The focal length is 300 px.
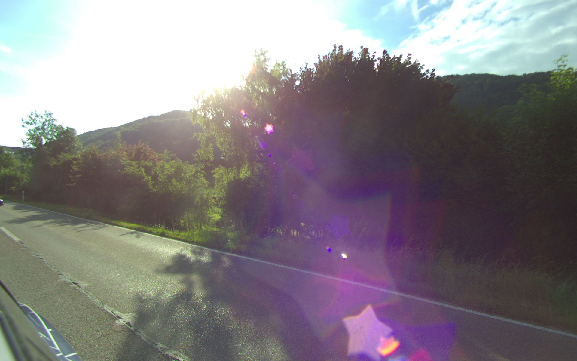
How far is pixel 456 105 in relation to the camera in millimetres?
8555

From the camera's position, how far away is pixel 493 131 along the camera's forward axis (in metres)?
7.84

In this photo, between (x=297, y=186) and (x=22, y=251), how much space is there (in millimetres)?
7547

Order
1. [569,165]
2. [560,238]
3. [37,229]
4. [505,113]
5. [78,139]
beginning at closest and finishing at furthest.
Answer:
[569,165] → [560,238] → [505,113] → [37,229] → [78,139]

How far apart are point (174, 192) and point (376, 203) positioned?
10.6 metres

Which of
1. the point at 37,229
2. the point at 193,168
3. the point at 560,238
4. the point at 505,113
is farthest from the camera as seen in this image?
the point at 193,168

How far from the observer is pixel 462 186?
7844 mm

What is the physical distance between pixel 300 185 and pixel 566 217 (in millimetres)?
6759

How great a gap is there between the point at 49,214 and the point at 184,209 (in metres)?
7.96

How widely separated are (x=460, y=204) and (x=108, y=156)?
20009 mm

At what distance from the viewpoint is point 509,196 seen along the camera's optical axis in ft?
24.2

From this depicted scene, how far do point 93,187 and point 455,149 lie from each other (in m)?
21.1

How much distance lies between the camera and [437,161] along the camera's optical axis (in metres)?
8.19

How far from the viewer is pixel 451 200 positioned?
7934mm

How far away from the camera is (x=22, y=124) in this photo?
147ft

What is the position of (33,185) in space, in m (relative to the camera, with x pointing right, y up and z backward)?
(-33.71, -0.75, -40.32)

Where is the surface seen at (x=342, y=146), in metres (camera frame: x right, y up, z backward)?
(1.89, 1.04, -9.69)

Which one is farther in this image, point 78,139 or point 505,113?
point 78,139

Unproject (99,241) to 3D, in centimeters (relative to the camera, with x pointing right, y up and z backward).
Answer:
(-498, -163, -811)

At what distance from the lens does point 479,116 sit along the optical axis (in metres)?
8.22

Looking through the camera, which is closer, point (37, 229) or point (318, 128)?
point (318, 128)

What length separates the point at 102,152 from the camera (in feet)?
72.6

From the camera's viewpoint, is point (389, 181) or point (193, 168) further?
point (193, 168)
